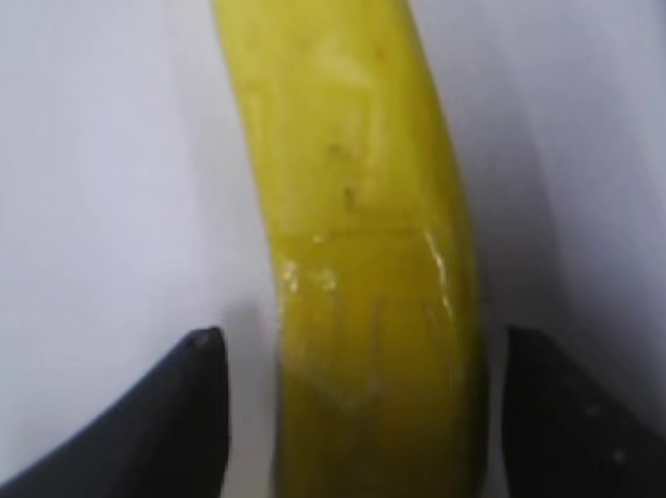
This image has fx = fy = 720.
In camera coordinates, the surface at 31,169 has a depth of 140 millimetres.
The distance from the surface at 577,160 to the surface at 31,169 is 103 millimetres.
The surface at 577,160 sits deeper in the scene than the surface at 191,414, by 32 millimetres.
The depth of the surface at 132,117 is 138 millimetres.
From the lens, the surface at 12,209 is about 140 millimetres away.
